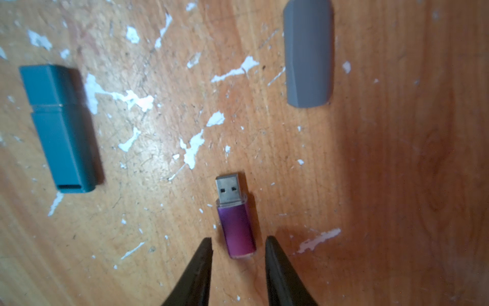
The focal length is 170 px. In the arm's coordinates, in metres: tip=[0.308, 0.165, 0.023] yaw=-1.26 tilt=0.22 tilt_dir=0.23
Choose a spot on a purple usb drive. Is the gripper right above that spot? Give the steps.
Purple usb drive: pixel (235, 225)
Where the gripper would land: (241, 242)
Gap right in the picture ≈ -0.003 m
Gap up in the picture ≈ 0.010 m
Picture right, in the arm's axes = (cos(yaw), sin(yaw)) = (cos(-1.26), sin(-1.26)) = (0.306, -0.952)
Picture up, in the arm's axes = (-sin(yaw), cos(yaw)) = (0.952, 0.306)
Move = gap right · picture right + gap up · picture up = -0.003 · (0.306, -0.952) + 0.010 · (0.952, 0.306) = (0.009, 0.006) m
Goal = tip + move = (0.308, 0.165) + (0.009, 0.006) = (0.317, 0.171) m
Distance to move = √(0.009² + 0.006²) = 0.011 m
Lined up (within 0.02 m)? 0.011 < 0.02, so yes
